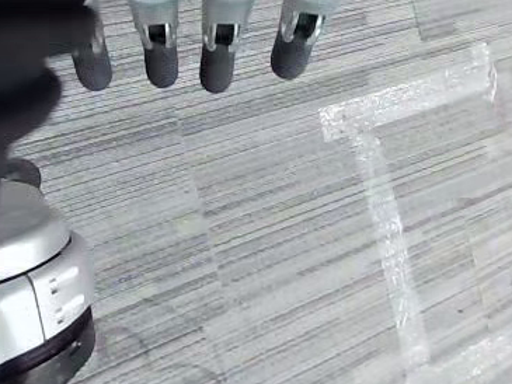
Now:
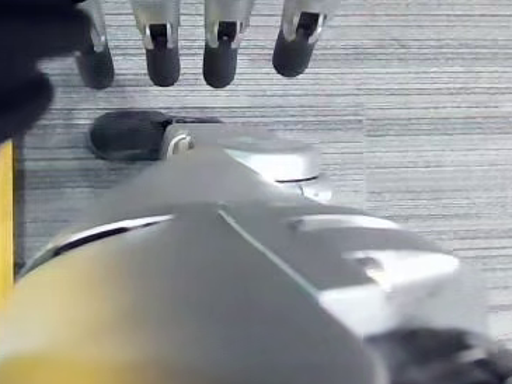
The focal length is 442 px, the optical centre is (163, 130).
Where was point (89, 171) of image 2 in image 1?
out of view
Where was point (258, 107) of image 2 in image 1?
[72, 134]
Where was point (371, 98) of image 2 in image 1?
[180, 99]
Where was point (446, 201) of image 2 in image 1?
[269, 176]
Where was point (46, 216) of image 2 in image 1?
out of view
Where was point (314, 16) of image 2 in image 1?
on the gripper
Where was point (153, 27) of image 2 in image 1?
on the gripper
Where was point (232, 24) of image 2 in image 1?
on the gripper
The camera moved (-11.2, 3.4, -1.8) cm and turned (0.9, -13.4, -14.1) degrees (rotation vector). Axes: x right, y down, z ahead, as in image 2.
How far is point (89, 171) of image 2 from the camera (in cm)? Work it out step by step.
In image 1: out of view, so can't triangulate
Estimated depth ≈ 59.8 cm
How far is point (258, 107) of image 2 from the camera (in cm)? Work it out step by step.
In image 1: (72, 134)
Lens distortion: small
With the camera's turn undone = (72, 134) rotated by (-0.9, 13.4, 14.1) degrees = (176, 131)
Disparity in x = 176 − 258 = -82 px
Pixels from centre = 176 − 163 = 13 px
Depth = (focal length × move right − pixels from centre × move ahead) ÷ disparity = (442 × (-11.2) − 13 × (-1.8)) ÷ (-82) = (-4950.4 − (-23.4)) ÷ (-82) = -4927 ÷ (-82) = 60.1 cm
